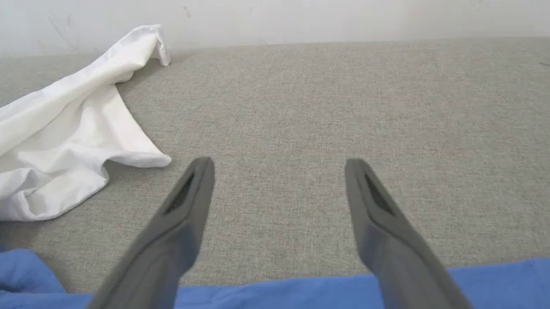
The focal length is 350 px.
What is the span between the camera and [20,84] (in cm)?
41.5

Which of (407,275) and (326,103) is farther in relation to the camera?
(326,103)

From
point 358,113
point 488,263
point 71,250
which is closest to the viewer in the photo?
point 488,263

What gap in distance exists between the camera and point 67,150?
0.28 metres

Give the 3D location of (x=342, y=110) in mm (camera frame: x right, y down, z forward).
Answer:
(59, -39, 303)

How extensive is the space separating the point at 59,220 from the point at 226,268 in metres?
0.13

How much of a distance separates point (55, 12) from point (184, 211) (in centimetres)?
68.1

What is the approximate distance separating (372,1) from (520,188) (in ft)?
1.19

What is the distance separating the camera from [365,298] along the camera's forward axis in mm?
189

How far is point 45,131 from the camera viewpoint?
322mm

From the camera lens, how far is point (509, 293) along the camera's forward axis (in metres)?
0.18

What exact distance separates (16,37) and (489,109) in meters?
0.80

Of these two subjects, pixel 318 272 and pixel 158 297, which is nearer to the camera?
pixel 158 297

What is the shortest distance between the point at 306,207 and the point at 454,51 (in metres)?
0.27

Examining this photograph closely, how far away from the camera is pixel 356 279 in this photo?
0.643ft

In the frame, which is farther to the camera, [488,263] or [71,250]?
[71,250]

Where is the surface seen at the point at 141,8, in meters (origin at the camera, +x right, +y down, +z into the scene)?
(-0.225, -0.244, 0.560)

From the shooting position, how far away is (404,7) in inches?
19.33

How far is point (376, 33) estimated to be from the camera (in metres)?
0.53

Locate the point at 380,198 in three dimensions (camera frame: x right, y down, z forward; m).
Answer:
(0.028, 0.012, 0.092)

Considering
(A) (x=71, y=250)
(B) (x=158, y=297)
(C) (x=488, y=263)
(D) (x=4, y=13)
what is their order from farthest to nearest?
(D) (x=4, y=13)
(A) (x=71, y=250)
(C) (x=488, y=263)
(B) (x=158, y=297)

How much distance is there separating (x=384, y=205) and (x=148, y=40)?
0.39 m
